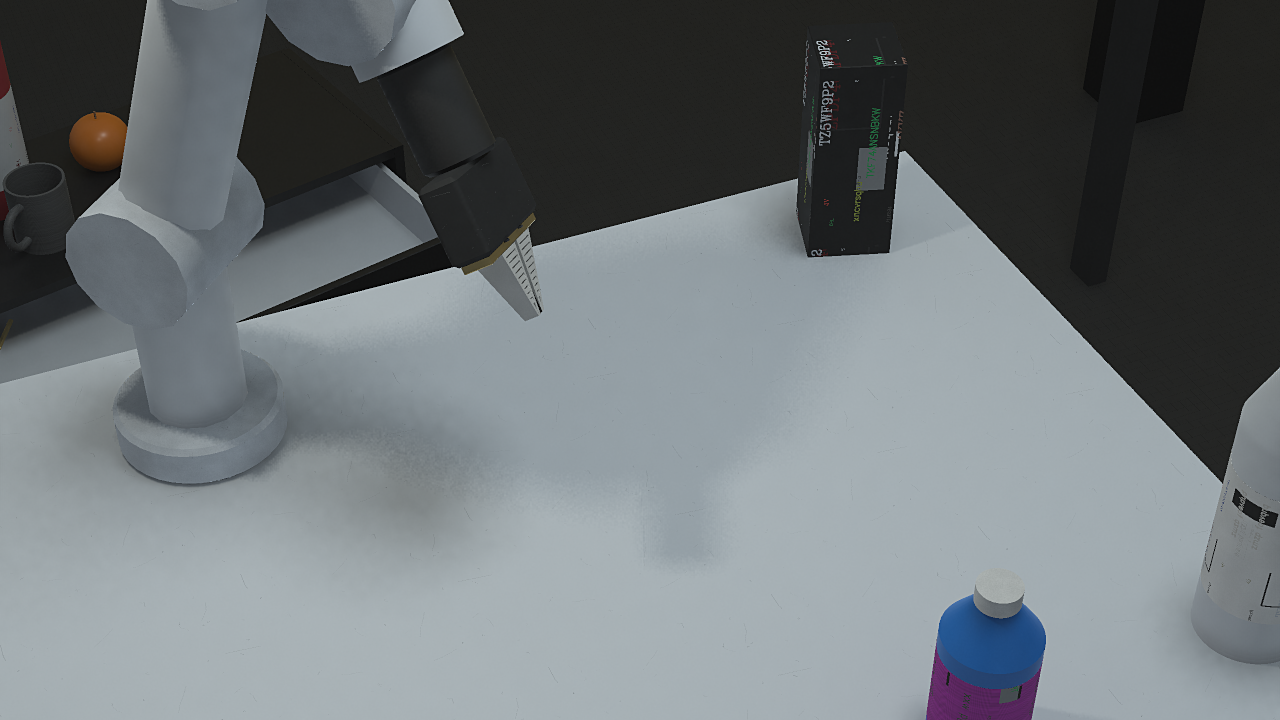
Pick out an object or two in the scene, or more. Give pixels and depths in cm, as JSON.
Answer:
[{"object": "box", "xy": [850, 138], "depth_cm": 164.6}]

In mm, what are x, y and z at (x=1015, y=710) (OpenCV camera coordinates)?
(236, 220, 1262)

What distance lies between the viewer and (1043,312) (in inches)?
65.53

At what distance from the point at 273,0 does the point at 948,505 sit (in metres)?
0.610

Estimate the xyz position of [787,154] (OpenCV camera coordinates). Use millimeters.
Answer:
(244, -339, 3323)

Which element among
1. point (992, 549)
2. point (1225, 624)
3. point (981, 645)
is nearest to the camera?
point (981, 645)

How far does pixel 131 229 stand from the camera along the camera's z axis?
136.4cm

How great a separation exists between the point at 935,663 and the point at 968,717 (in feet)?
0.128

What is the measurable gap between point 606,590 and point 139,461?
0.370m

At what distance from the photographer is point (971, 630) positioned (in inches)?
48.79

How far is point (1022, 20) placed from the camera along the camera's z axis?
3.653m

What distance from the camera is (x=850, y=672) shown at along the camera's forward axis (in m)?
1.365

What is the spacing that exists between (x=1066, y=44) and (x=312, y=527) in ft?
8.007

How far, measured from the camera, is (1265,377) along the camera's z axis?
9.477 feet

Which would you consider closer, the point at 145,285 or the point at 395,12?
the point at 395,12

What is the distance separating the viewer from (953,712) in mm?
1271

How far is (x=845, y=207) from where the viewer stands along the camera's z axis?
1690 millimetres

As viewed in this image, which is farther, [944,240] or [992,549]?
[944,240]
